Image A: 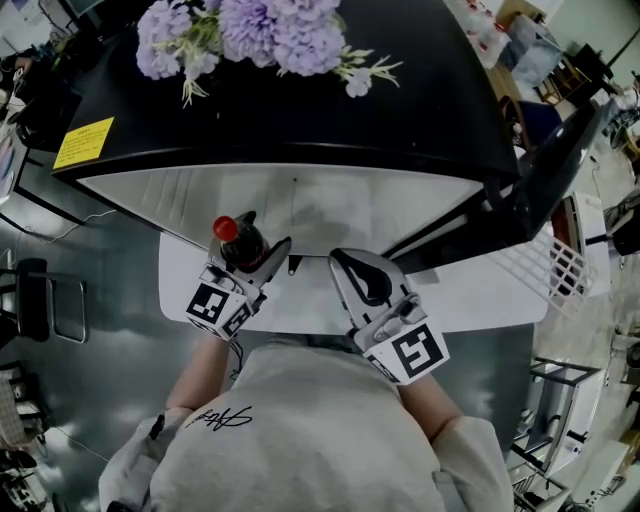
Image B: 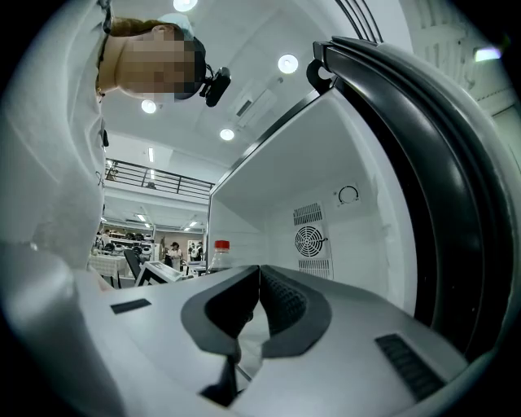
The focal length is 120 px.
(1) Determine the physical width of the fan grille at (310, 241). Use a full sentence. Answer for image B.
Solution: Width-wise, the fan grille at (310, 241) comes in at 8.2 cm.
